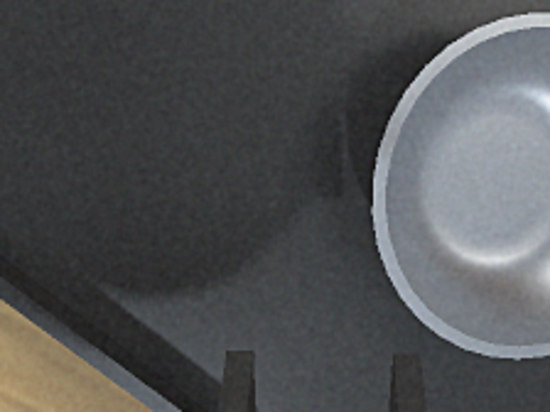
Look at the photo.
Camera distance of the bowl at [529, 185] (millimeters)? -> It's 209 mm away.
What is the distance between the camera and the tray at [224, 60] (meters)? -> It's 0.191 m away.
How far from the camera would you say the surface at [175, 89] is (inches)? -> Estimated at 7.5 in.
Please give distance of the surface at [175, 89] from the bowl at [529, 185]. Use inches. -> About 3.6 in apart.
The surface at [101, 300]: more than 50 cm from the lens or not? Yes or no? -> No
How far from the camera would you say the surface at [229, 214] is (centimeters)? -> Close to 19.8 cm.
